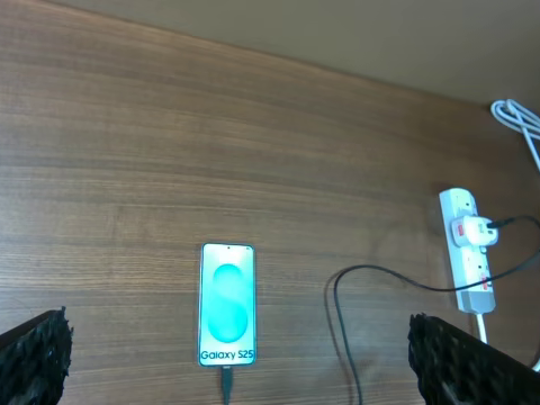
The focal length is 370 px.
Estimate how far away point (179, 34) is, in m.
0.56
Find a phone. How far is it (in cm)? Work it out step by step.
Pixel: (227, 288)
Opposite edges: (226, 244), (226, 365)
Size in the image = 365 - 244 = 121 px
True size ≈ 14.4 cm
Depth = focal length * true size / size in the image = 370 * 14.4 / 121 = 44.0 cm
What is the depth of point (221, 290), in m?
0.45
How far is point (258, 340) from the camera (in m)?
0.46
